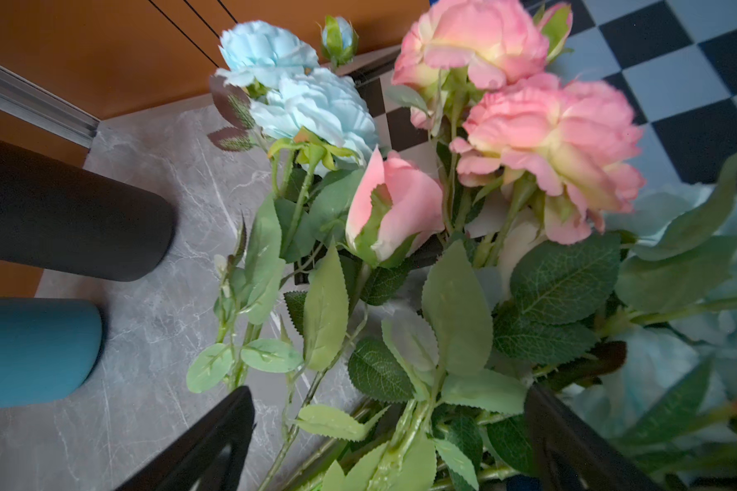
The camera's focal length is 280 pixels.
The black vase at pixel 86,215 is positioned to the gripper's left.
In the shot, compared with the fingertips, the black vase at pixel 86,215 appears higher.
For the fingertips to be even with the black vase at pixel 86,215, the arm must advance 6 in.
